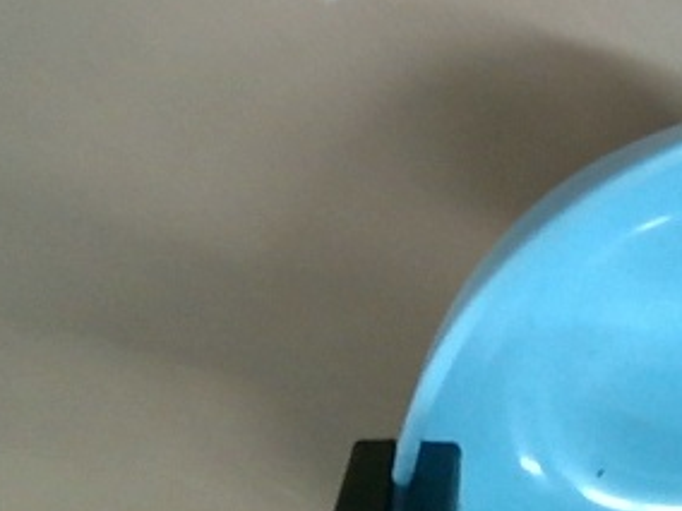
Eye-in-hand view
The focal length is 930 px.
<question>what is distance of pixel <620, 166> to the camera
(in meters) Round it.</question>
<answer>0.14 m</answer>
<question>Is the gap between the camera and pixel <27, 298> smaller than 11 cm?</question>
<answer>No</answer>
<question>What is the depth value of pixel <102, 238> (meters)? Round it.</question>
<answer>0.22 m</answer>
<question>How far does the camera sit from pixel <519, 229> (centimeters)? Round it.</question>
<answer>15 cm</answer>
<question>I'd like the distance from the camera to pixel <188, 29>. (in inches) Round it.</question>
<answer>8 in</answer>
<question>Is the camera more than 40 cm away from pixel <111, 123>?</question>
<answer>No</answer>
